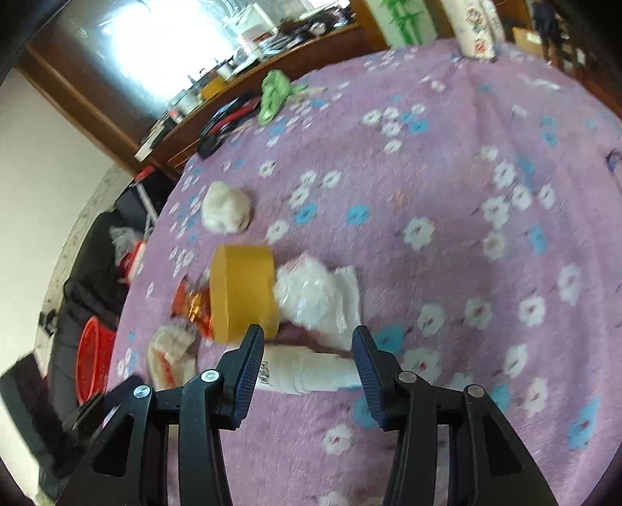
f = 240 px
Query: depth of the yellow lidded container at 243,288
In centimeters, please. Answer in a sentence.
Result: It's about 13.4 cm away.
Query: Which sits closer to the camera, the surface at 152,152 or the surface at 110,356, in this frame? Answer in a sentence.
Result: The surface at 110,356 is nearer.
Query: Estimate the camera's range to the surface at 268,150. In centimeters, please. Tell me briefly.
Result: Depth: 32.7 cm.
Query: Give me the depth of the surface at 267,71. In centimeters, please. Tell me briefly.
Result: 54.7 cm, roughly.
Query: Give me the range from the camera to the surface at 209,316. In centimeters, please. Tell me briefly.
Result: 19.7 cm, roughly.
